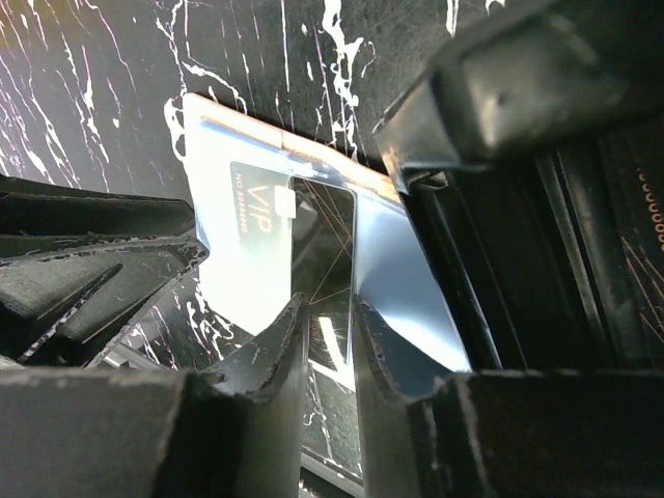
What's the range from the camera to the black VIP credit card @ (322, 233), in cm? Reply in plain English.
The black VIP credit card @ (322, 233) is at a depth of 14.8 cm.
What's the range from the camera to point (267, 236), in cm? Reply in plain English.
Point (267, 236) is at a depth of 16.8 cm.
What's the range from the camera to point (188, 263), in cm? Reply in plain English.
Point (188, 263) is at a depth of 17.9 cm.
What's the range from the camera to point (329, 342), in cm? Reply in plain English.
Point (329, 342) is at a depth of 17.4 cm.
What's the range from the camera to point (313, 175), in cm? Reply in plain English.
Point (313, 175) is at a depth of 14.0 cm.
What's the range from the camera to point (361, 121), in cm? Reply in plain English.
Point (361, 121) is at a depth of 12.6 cm.
